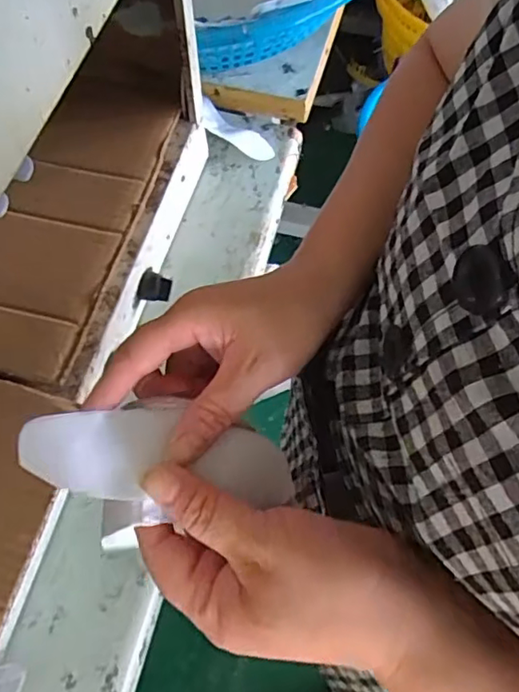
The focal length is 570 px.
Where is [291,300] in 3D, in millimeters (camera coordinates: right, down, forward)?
(17, -26, 291)

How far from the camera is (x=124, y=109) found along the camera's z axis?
567 millimetres

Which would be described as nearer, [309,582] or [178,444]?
[309,582]

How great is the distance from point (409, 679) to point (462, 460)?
9.3cm

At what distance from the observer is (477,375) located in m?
0.198

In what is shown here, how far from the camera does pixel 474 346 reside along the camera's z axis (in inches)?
7.93

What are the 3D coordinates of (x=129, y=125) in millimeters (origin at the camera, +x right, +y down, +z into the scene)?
(-135, -231, 560)

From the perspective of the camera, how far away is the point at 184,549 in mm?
273

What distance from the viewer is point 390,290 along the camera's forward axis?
25.2 centimetres

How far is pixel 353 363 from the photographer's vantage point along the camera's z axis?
0.298 metres

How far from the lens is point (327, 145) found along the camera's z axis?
154.1 cm

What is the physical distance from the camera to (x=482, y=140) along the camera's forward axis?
0.206m

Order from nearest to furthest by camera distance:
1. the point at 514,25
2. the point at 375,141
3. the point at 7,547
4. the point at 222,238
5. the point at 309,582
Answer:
the point at 514,25 → the point at 309,582 → the point at 375,141 → the point at 7,547 → the point at 222,238

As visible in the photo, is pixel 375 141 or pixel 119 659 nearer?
pixel 375 141

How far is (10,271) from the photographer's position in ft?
1.625

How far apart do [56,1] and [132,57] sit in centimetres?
29.9

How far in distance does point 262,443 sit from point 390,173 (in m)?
0.183

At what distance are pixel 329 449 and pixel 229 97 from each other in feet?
1.645

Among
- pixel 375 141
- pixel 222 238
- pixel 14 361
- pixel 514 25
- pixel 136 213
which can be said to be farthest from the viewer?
pixel 222 238

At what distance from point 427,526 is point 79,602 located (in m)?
0.358

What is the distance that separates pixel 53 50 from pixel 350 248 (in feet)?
0.639

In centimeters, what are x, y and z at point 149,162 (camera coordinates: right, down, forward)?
(-10.9, -18.4, 53.9)

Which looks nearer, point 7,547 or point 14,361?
point 7,547
